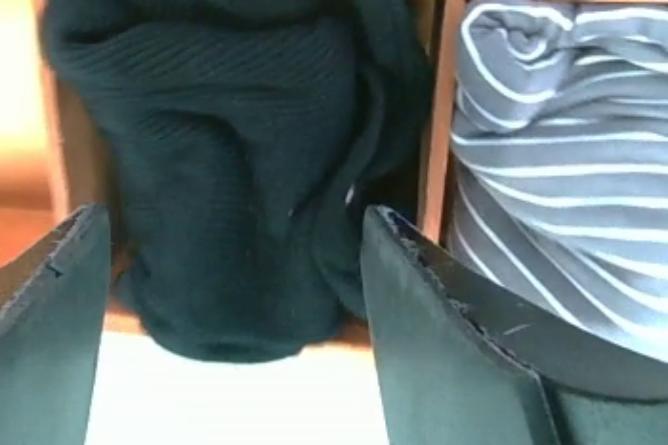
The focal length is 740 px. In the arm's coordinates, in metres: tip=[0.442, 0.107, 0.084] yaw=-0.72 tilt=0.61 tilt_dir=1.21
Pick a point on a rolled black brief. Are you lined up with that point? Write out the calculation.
Rolled black brief: pixel (233, 127)
Spot straight below the gripper: (238, 191)
Gap right in the picture ≈ 0.000 m
Gap up in the picture ≈ 0.016 m
Picture right, in the arm's axes = (cos(yaw), sin(yaw)) = (cos(-0.72), sin(-0.72)) = (0.752, -0.659)
Picture up, in the arm's axes = (-sin(yaw), cos(yaw)) = (0.659, 0.752)
Move = gap right · picture right + gap up · picture up = 0.000 · (0.752, -0.659) + 0.016 · (0.659, 0.752) = (0.011, 0.012) m
New position = tip + move = (0.442, 0.107) + (0.011, 0.012) = (0.453, 0.119) m
Distance to move = √(0.011² + 0.012²) = 0.016 m
Lined up (within 0.02 m)? 0.016 < 0.02, so yes
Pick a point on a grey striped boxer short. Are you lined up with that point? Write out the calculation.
Grey striped boxer short: pixel (653, 165)
Spot straight below the gripper: (238, 191)
Gap right in the picture ≈ 0.080 m
Gap up in the picture ≈ 0.012 m
Picture right, in the arm's axes = (cos(yaw), sin(yaw)) = (cos(-0.72), sin(-0.72)) = (0.752, -0.659)
Picture up, in the arm's axes = (-sin(yaw), cos(yaw)) = (0.659, 0.752)
Move = gap right · picture right + gap up · picture up = 0.080 · (0.752, -0.659) + 0.012 · (0.659, 0.752) = (0.068, -0.044) m
New position = tip + move = (0.442, 0.107) + (0.068, -0.044) = (0.510, 0.063) m
Distance to move = √(0.068² + (-0.044)²) = 0.081 m
Lined up (within 0.02 m)? 0.081 ≥ 0.02, so no
